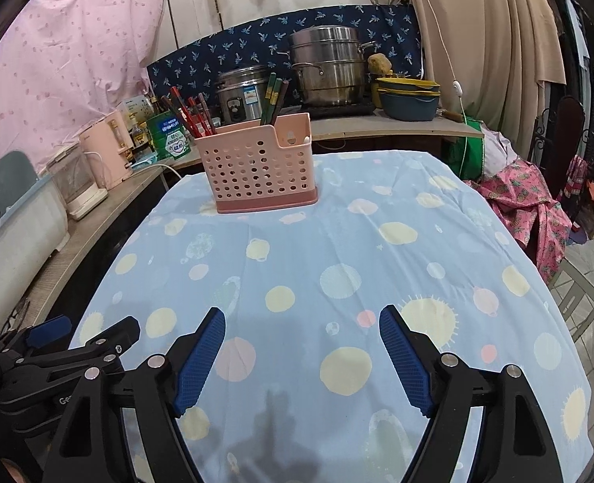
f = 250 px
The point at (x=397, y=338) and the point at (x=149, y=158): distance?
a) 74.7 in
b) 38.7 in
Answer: b
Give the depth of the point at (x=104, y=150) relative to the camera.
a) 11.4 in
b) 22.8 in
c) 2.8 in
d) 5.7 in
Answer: b
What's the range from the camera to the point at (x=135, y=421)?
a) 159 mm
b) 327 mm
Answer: a
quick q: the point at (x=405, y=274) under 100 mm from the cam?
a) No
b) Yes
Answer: a
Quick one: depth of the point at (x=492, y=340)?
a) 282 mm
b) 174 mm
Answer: b
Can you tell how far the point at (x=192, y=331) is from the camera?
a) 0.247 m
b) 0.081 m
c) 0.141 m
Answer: a
